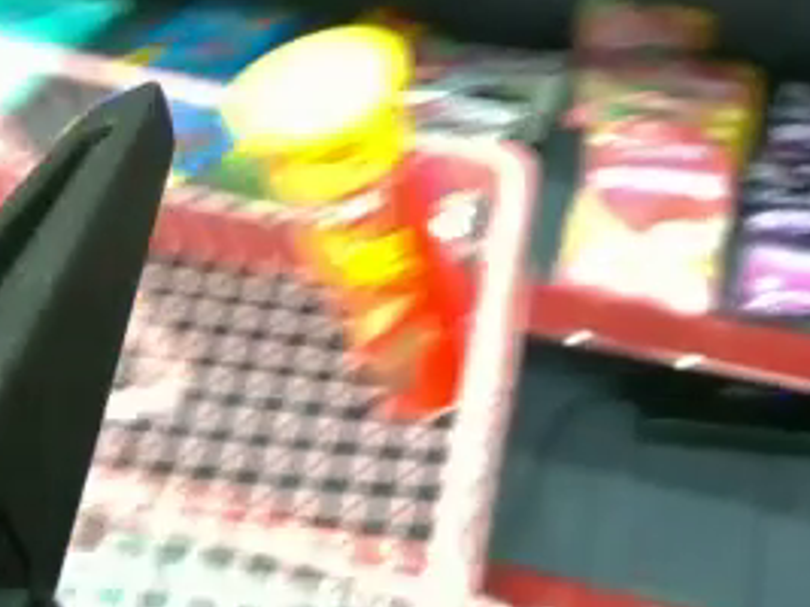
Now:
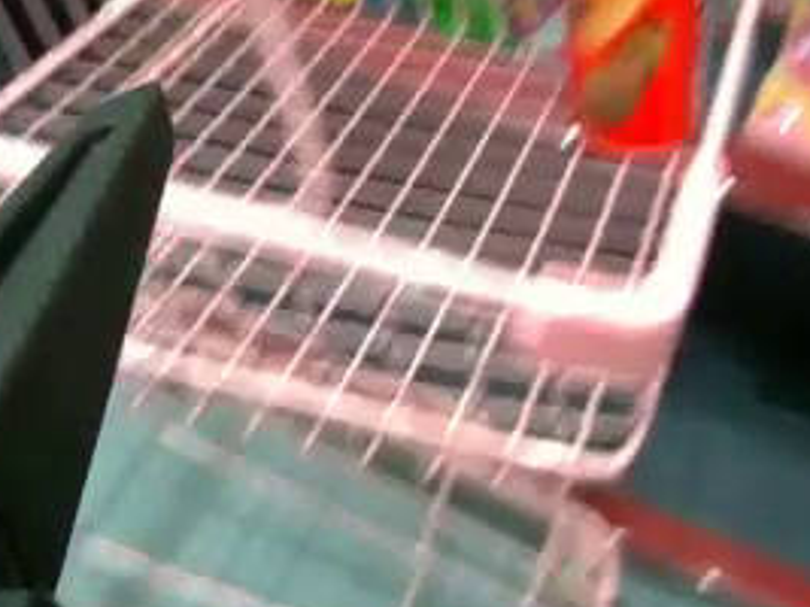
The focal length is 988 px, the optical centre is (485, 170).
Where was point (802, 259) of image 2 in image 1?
hidden
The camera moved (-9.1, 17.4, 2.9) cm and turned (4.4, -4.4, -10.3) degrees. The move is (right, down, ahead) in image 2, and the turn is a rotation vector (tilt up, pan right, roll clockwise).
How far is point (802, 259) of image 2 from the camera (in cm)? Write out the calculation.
Match in image 1: hidden, so can't triangulate
Estimated depth ≈ 110.3 cm
